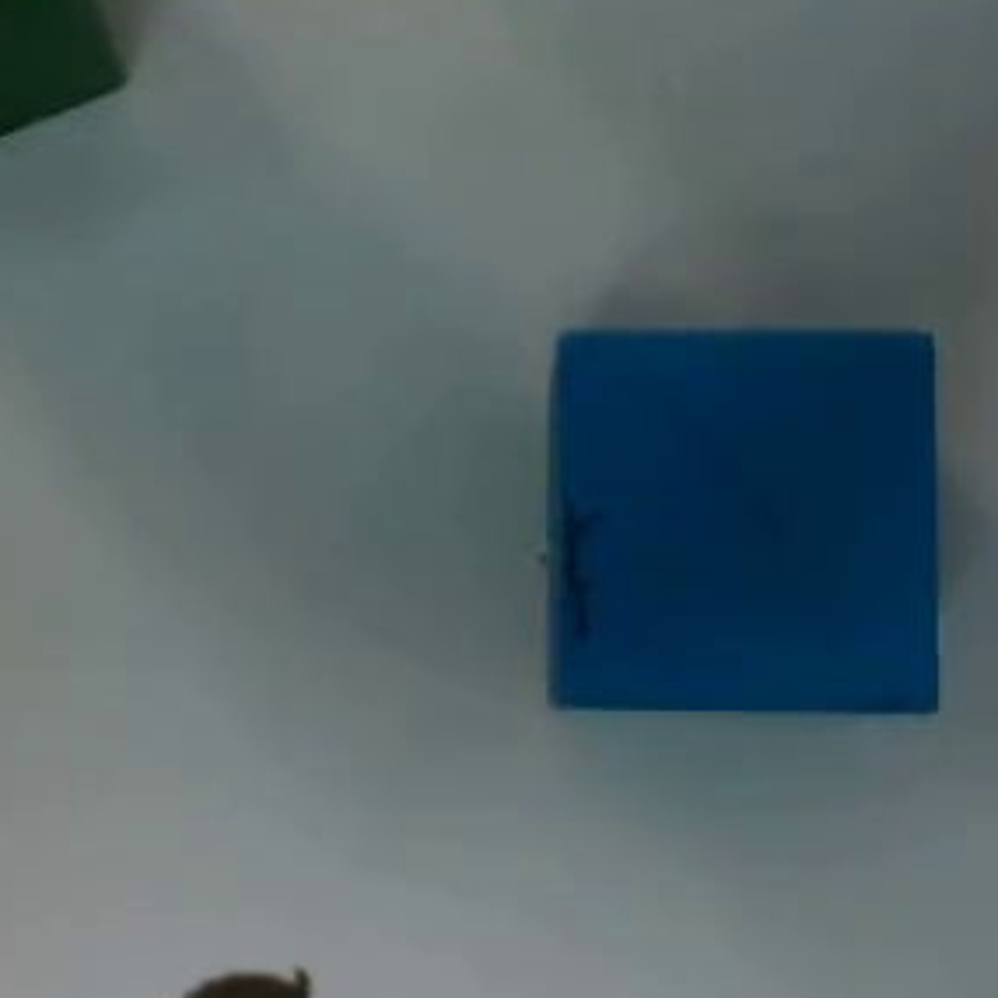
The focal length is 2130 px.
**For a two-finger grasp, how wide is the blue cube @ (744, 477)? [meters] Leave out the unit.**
0.049

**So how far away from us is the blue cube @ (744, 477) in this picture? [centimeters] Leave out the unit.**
27.3

